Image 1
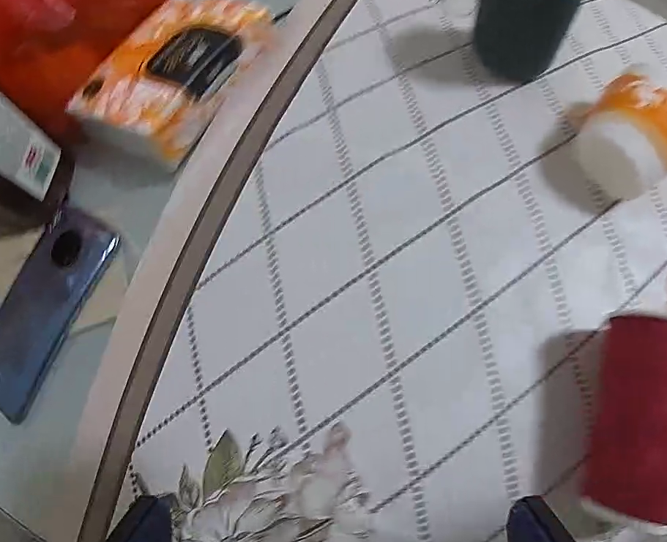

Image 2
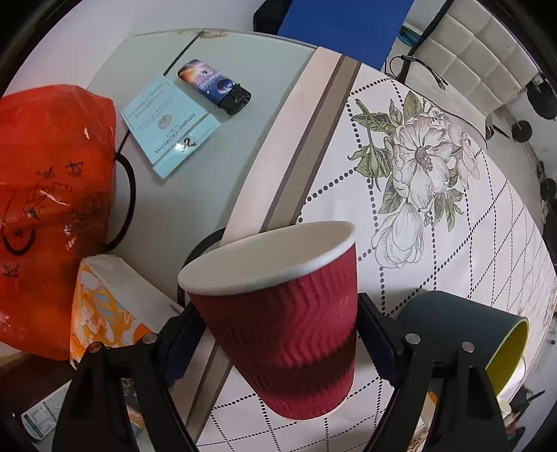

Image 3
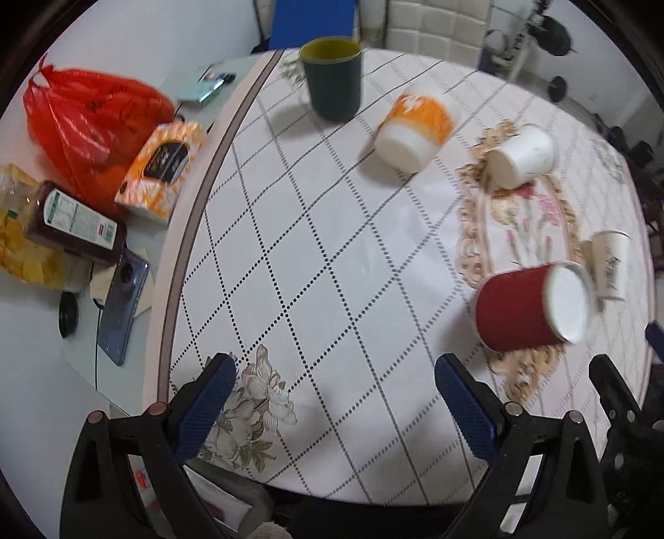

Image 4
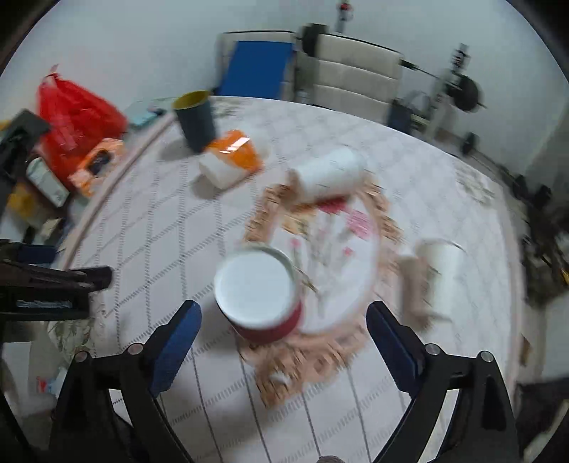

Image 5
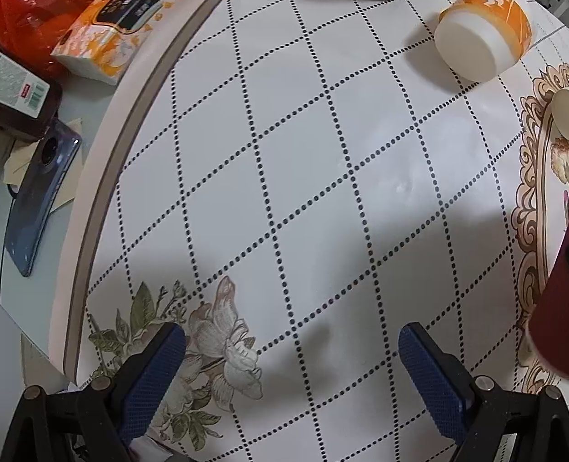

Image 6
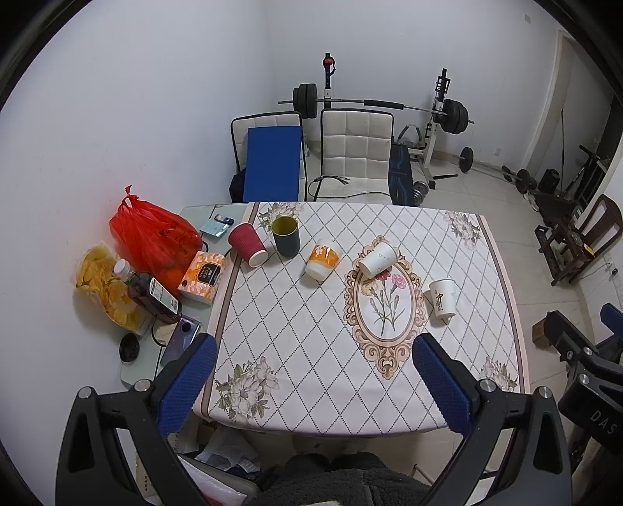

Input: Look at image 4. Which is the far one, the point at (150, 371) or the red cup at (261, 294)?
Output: the red cup at (261, 294)
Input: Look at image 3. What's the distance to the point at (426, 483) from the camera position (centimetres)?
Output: around 20 centimetres
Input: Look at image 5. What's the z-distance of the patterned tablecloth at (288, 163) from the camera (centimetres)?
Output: around 18 centimetres
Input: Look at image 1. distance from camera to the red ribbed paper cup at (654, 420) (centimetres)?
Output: around 16 centimetres
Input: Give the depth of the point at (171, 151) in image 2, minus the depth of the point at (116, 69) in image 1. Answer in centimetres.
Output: -13 centimetres
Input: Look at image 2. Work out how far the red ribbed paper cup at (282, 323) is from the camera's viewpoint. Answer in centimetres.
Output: around 7 centimetres
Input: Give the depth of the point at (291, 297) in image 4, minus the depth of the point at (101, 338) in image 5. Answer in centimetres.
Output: -3 centimetres
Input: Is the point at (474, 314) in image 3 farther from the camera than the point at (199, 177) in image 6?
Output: no
